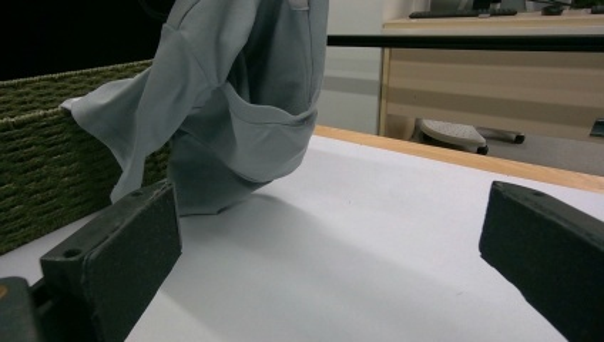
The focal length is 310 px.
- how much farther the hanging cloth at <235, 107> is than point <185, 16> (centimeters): 3.2
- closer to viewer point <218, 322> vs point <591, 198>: point <218, 322>
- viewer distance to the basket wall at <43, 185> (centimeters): 30.8
